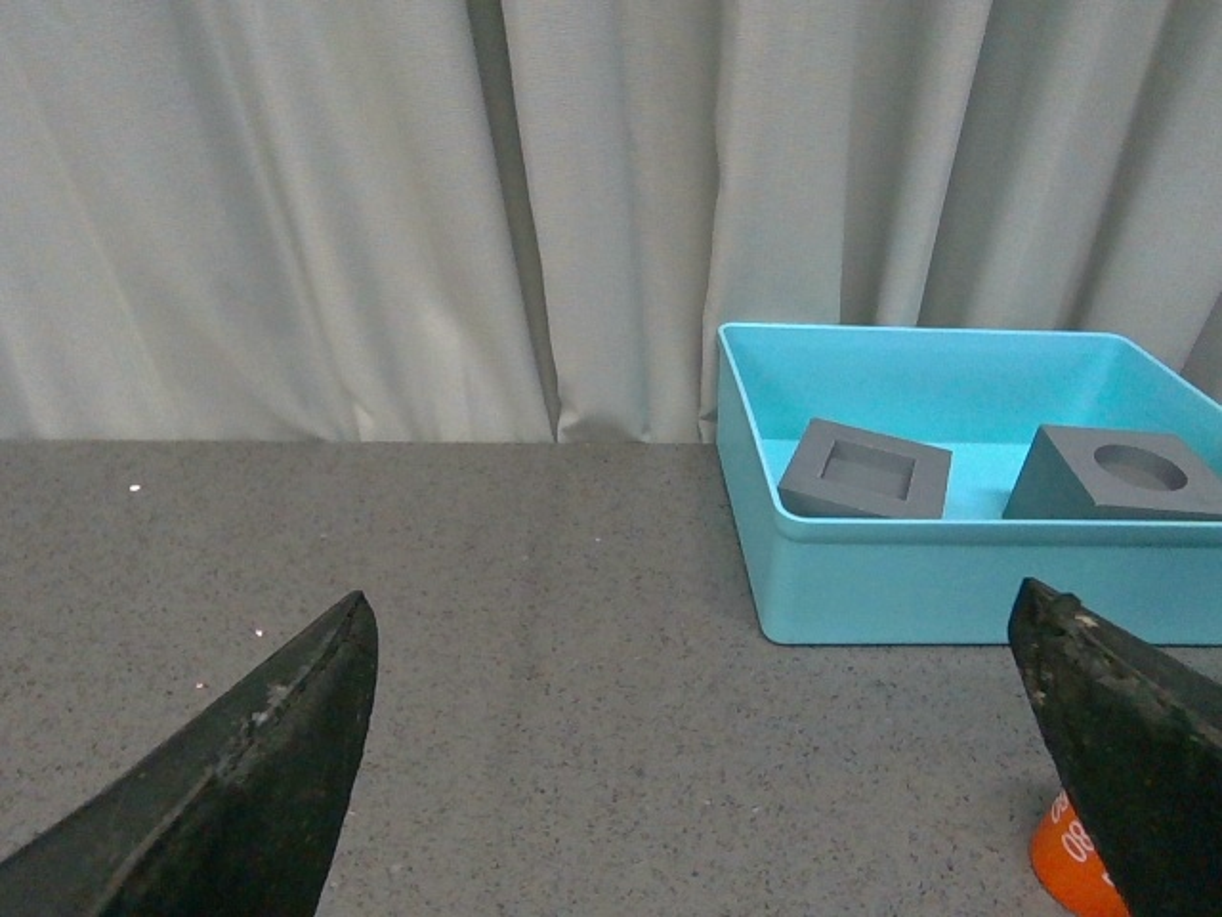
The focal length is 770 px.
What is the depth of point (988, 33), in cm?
49.2
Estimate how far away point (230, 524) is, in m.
0.529
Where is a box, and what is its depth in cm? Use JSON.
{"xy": [774, 373], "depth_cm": 59.9}
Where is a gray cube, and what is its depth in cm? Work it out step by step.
Location: (860, 472)
Edge pixels: (791, 463), (943, 493)
Size in pixels = √((943 − 791)² + (493 − 463)²) = 155 px
True size ≈ 8.7 cm
Depth = focal length × true size ÷ size in pixels = 770 × 8.7 ÷ 155 = 43.2 cm
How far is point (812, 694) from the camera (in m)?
0.420
